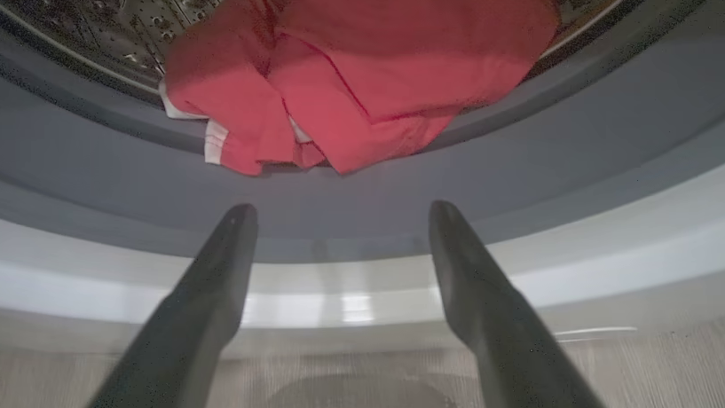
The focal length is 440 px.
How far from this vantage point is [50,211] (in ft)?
0.668

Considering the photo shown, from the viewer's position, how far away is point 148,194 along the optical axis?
229mm

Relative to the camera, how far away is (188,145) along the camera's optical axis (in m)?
0.245

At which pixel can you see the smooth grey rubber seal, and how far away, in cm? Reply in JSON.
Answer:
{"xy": [56, 156], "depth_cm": 21.6}

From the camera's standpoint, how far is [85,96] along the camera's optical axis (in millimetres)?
238

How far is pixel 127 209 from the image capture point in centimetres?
22.2

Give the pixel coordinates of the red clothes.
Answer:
(375, 59)

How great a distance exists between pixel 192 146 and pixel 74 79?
0.248 feet

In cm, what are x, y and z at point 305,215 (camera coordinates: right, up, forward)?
(-3.0, -0.5, 22.8)

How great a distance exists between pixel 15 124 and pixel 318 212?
6.23 inches

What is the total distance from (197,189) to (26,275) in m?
0.098

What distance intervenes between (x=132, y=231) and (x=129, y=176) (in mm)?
32

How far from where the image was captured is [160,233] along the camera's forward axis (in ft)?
0.731

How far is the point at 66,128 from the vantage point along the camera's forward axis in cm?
22.6

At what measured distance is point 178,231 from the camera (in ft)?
0.738

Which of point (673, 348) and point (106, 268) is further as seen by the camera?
point (673, 348)

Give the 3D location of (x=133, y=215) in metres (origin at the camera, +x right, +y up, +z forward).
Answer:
(-0.118, -0.006, 0.222)
